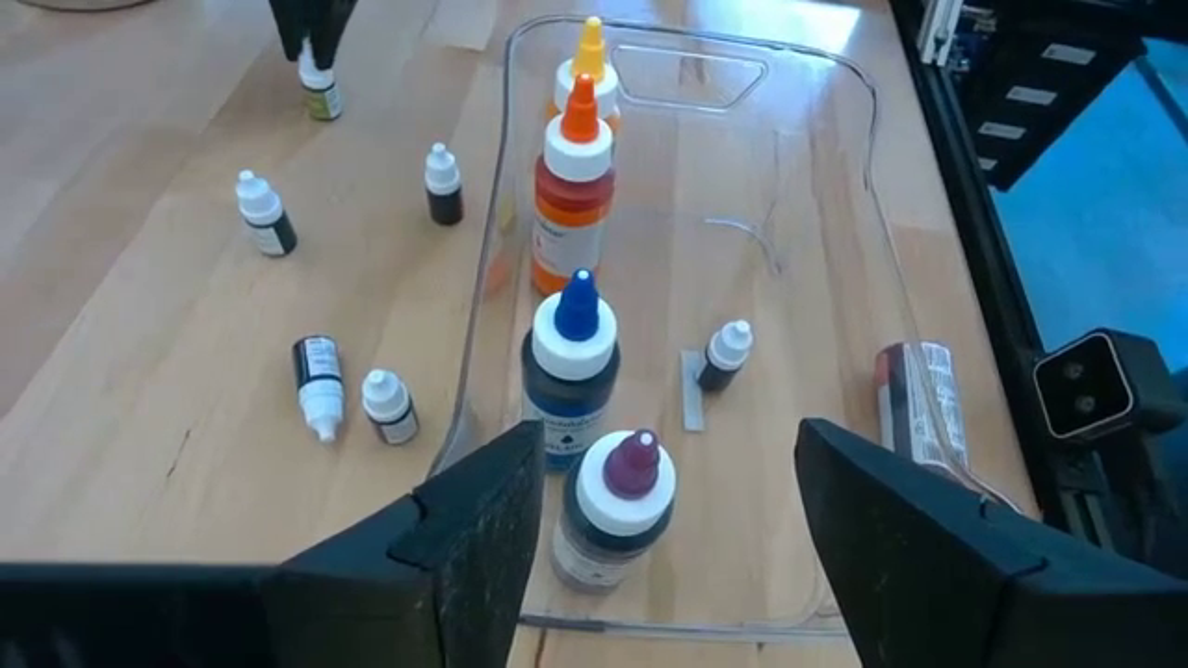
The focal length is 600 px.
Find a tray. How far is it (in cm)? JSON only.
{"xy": [748, 238], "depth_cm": 36.2}
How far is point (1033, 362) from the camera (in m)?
0.328
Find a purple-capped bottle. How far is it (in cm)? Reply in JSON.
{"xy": [620, 485], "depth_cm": 16.3}
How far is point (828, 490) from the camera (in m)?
0.091
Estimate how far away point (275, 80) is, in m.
0.385
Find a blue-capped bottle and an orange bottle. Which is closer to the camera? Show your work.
Blue-capped bottle: pixel (570, 340), depth ≈ 19.2 cm
Orange bottle: pixel (576, 173), depth ≈ 24.5 cm
Depths: 19.2 < 24.5
Closer to the camera: blue-capped bottle
